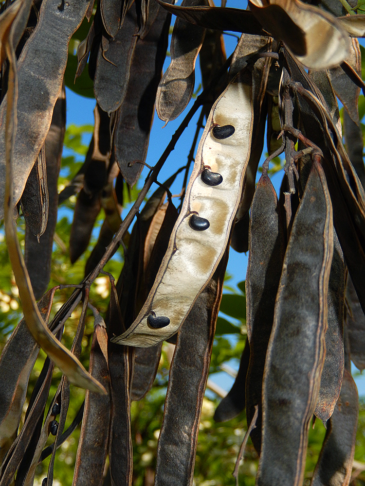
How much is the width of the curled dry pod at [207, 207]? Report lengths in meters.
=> approximately 0.012 meters
